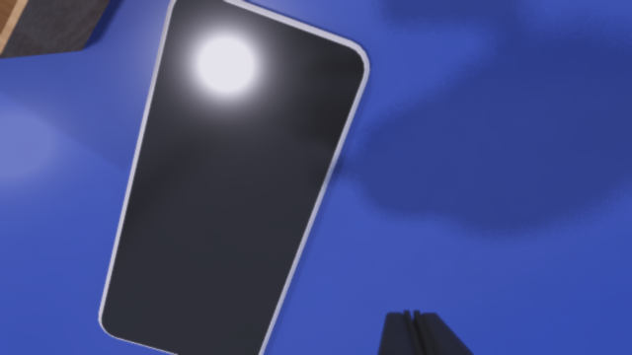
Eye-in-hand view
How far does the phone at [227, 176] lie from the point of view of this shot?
0.179 m
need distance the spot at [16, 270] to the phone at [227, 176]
0.113 m
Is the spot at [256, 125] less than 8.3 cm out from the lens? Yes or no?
No
